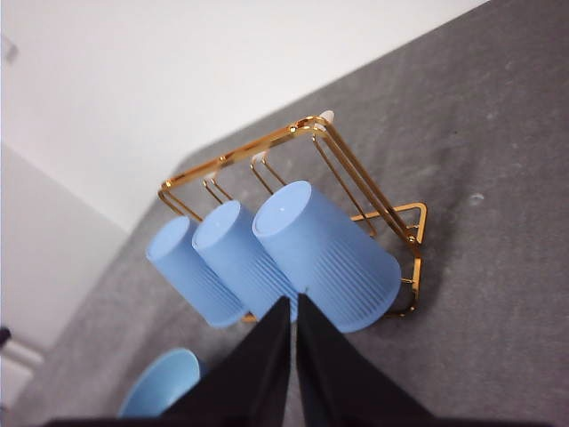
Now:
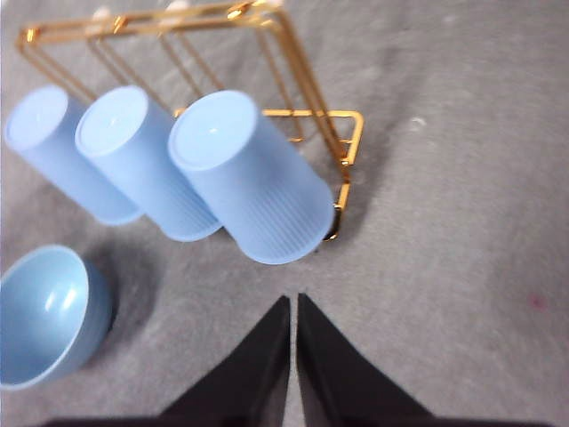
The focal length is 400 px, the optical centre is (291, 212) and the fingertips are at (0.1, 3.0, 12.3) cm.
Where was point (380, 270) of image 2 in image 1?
[462, 332]
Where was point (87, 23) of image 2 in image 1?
[202, 167]
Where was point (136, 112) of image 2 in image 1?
[232, 214]
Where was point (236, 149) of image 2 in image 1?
[297, 214]
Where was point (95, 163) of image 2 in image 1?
[203, 255]
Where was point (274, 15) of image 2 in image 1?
[320, 124]
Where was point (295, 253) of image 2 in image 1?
[369, 317]
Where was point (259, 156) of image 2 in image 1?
[316, 219]
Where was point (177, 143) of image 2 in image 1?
[257, 224]
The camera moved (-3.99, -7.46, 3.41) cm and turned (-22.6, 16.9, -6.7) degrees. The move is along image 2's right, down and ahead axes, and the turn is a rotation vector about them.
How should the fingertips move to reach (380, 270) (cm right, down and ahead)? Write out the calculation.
Same point in image 1: (462, 332)
Lens distortion: small
Corrected for the turn = (462, 332) rotated by (22.6, -16.9, 6.7) degrees = (325, 178)
Disparity in y = 178 - 270 = -92 px
Pixels from centre = 178 - 212 = -34 px
Depth = (focal length * move down - pixels from centre * move ahead) / disparity = (400 * (-7.46) - (-34) * 3.41) / (-92) = (-2984 - (-115.94)) / (-92) = -2868.06 / (-92) = 31.2 cm
Right of the camera = (x - centre x) * depth / focal length = (380 - 291) * 31.2 / 400 = 6.9 cm
Down from the camera = (y - centre y) * depth / focal length = (270 - 212) * 31.2 / 400 = 4.5 cm
From the fingertips = (right, down, depth) - fingertips = (6.9, 4.5, 31.2) - (0.1, 3.0, 12.3) = (6.8, 1.5, 18.9) cm
Between the fingers? no
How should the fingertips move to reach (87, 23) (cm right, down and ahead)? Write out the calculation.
Same point in image 1: (202, 167)
Lens distortion: small
Corrected for the turn = (202, 167) rotated by (22.6, -16.9, 6.7) degrees = (57, -52)
Disparity in y = -52 - 23 = -75 px
Pixels from centre = -52 - 212 = -264 px
Depth = (focal length * move down - pixels from centre * move ahead) / disparity = (400 * (-7.46) - (-264) * 3.41) / (-75) = (-2984 - (-900.24)) / (-75) = -2083.76 / (-75) = 27.8 cm
Right of the camera ~ -14.1 cm
Down from the camera ~ -13.0 cm
From the fingertips = (right, down, depth) - fingertips = (-14.1, -13.0, 27.8) - (0.1, 3.0, 12.3) = (-14.2, -16.0, 15.5) cm
Between the fingers? no
